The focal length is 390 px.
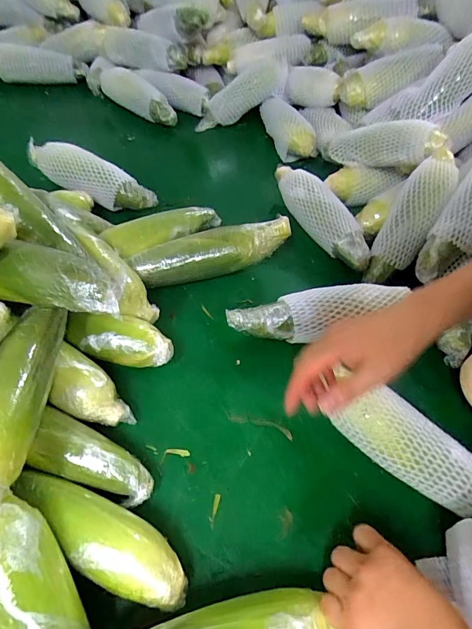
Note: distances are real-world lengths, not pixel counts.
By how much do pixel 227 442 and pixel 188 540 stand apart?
0.363 ft

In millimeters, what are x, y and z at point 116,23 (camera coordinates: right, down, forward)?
(-296, -726, 959)

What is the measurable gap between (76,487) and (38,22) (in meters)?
1.241

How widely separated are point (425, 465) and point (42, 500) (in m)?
0.382

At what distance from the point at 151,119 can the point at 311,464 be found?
83.0 centimetres

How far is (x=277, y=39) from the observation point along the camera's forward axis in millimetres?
917

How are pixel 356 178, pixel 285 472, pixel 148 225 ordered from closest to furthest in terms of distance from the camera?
pixel 285 472 → pixel 148 225 → pixel 356 178

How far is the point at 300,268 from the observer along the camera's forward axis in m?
0.650

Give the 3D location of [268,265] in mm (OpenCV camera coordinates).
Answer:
(54, -81, 640)

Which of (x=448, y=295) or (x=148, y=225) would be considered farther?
(x=148, y=225)

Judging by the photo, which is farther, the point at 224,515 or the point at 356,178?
the point at 356,178

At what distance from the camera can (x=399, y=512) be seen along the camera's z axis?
16.32 inches

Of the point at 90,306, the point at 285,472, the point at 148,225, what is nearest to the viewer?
the point at 90,306

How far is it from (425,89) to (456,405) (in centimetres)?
56.6

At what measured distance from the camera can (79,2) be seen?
1.022 metres

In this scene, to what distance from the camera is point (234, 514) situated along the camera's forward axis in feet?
1.378

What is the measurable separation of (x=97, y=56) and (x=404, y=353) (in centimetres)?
107.1

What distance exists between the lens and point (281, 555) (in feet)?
1.303

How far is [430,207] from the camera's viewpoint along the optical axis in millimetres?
582

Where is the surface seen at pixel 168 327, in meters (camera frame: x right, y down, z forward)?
(-0.096, 0.019, 0.547)

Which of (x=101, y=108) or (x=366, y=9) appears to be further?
(x=101, y=108)

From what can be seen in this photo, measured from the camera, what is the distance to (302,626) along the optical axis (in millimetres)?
317

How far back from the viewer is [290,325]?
510 mm
